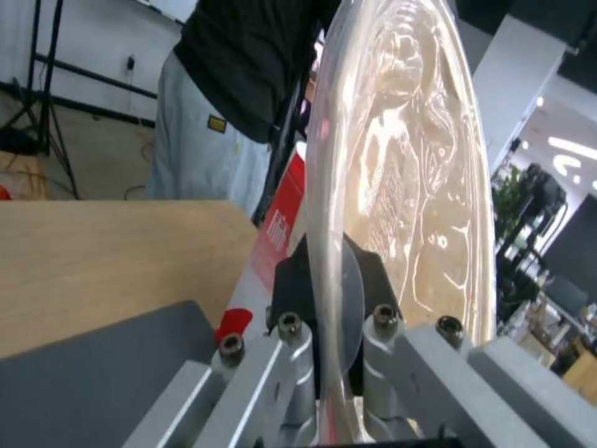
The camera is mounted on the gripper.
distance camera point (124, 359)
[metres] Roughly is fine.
0.4
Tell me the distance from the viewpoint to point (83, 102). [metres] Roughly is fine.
2.1
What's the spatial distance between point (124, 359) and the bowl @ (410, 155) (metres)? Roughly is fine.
0.4
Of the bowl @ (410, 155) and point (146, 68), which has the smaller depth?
bowl @ (410, 155)
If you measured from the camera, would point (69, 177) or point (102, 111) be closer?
point (69, 177)
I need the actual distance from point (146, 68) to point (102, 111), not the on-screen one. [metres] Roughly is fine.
0.4
